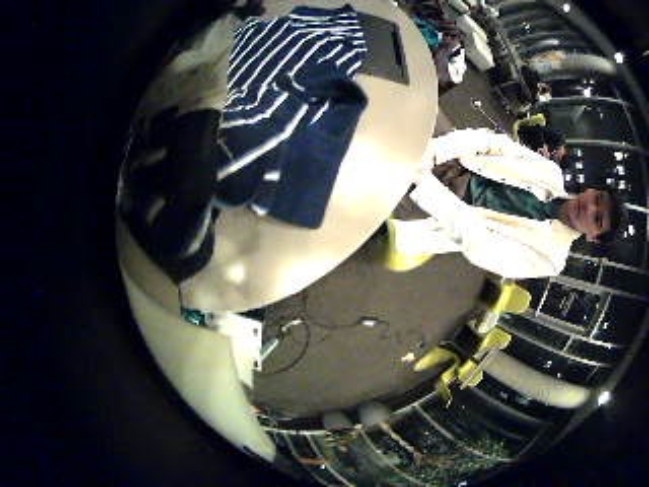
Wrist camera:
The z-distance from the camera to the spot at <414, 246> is 59 centimetres.
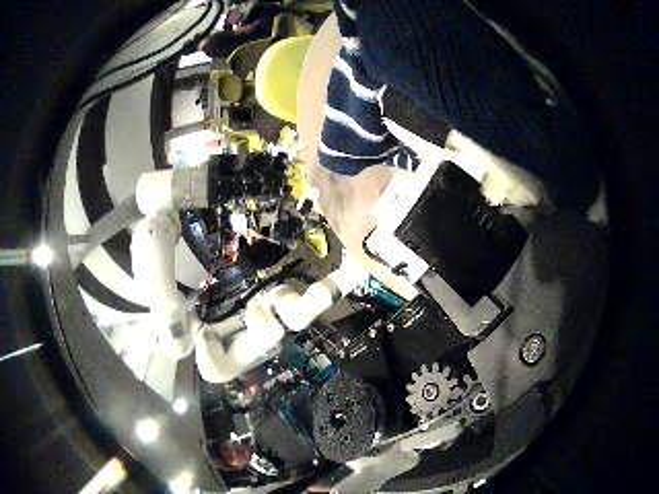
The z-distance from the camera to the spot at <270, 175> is 25 centimetres.
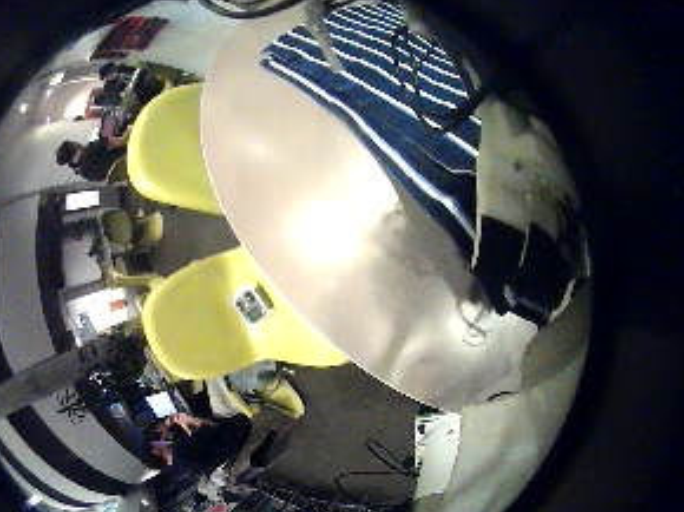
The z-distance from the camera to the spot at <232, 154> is 19 centimetres.
